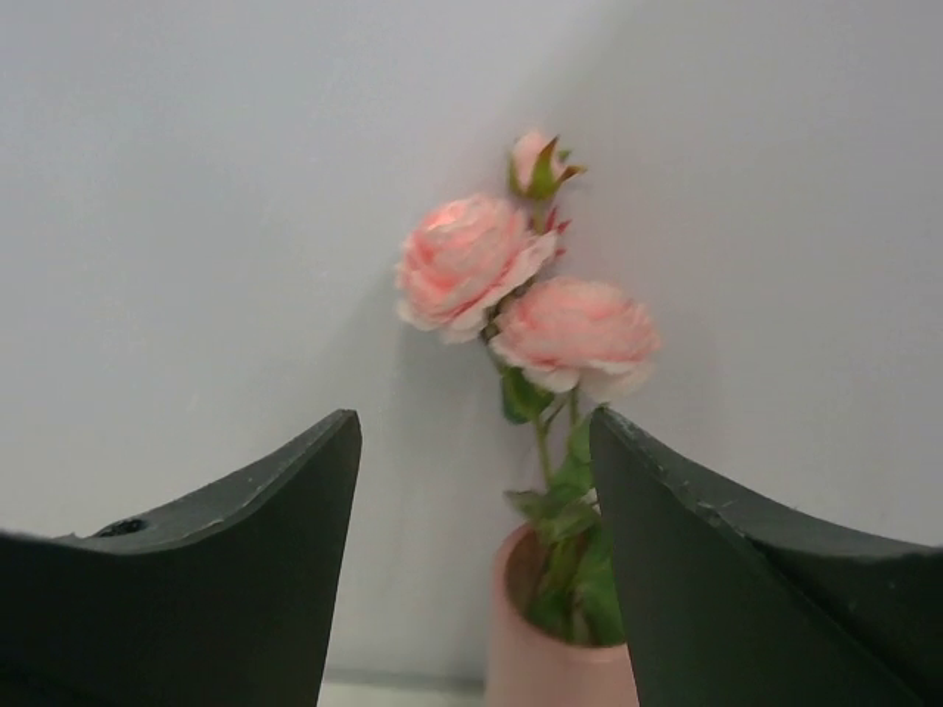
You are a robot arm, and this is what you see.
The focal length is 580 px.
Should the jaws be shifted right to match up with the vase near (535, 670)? Yes.
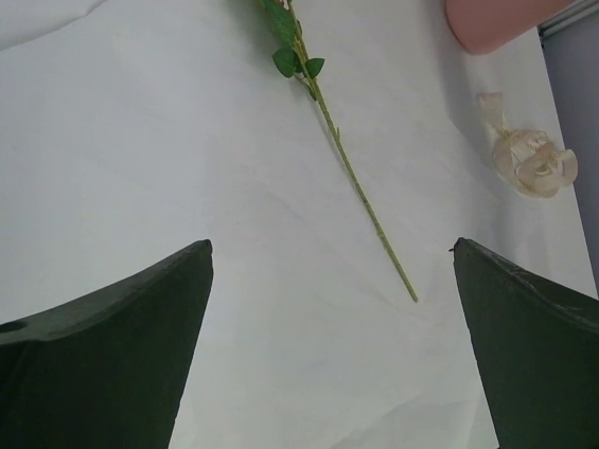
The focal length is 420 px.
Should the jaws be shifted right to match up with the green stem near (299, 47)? No.
